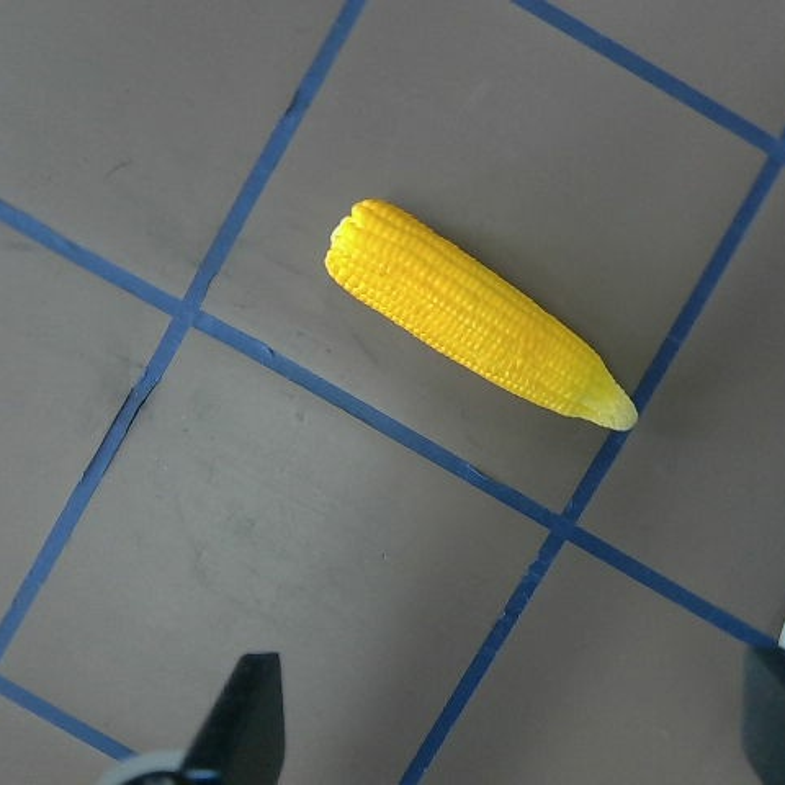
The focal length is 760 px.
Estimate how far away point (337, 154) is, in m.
0.411
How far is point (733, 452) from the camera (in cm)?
42.1
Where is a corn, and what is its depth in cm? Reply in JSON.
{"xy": [386, 257], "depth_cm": 36.8}
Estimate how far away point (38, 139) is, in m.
0.410
